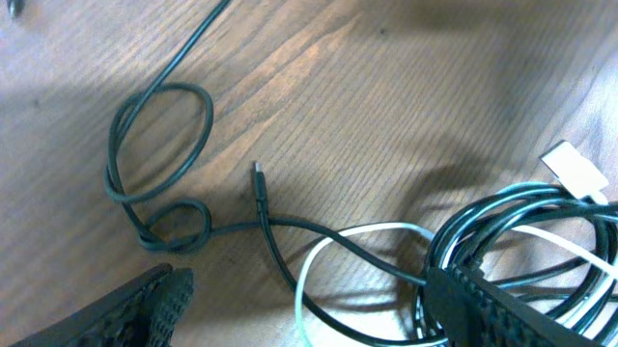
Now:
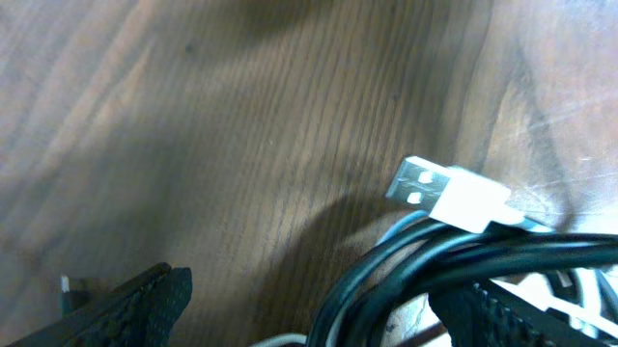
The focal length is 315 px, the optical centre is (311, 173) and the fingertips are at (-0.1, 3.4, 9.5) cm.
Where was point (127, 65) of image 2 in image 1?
[337, 24]
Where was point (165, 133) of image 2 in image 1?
[353, 80]
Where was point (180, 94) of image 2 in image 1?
[369, 59]
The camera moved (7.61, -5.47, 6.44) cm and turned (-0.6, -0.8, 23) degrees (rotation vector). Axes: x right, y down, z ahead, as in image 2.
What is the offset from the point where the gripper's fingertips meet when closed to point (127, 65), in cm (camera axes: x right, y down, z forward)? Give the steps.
Same point in image 1: (337, 24)
Lens distortion: small
With the camera's turn undone = (337, 24) rotated by (0.6, 0.8, -23) degrees = (280, 21)
Disparity in x = 280 − 127 = 153 px
Pixels from centre = 280 − 311 = -31 px
Depth = (focal length × move right − pixels from centre × move ahead) / disparity = (315 × 7.61 − (-31) × 6.44) / 153 = (2397.15 − (-199.64)) / 153 = 2596.79 / 153 = 17.0 cm
Right of the camera ≈ -10.1 cm
Down from the camera ≈ -6.0 cm
From the fingertips = (right, down, depth) − fingertips = (-10.1, -6.0, 17.0) − (-0.1, 3.4, 9.5) = (-10.0, -9.4, 7.5) cm
Between the fingers? no
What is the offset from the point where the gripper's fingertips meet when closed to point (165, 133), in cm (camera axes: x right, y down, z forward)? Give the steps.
Same point in image 1: (353, 80)
Lens distortion: small
With the camera's turn undone = (353, 80) rotated by (0.6, 0.8, -23) degrees = (317, 66)
Disparity in x = 317 − 165 = 152 px
Pixels from centre = 317 − 311 = 6 px
Depth = (focal length × move right − pixels from centre × move ahead) / disparity = (315 × 7.61 − 6 × 6.44) / 152 = (2397.15 − 38.64) / 152 = 2358.51 / 152 = 15.5 cm
Right of the camera = (x − centre x) × depth / focal length = (165 − 311) × 15.5 / 315 = -7.2 cm
Down from the camera = (y − centre y) × depth / focal length = (133 − 173) × 15.5 / 315 = -2.0 cm
From the fingertips = (right, down, depth) − fingertips = (-7.2, -2.0, 15.5) − (-0.1, 3.4, 9.5) = (-7.1, -5.4, 6.0) cm
Between the fingers? no
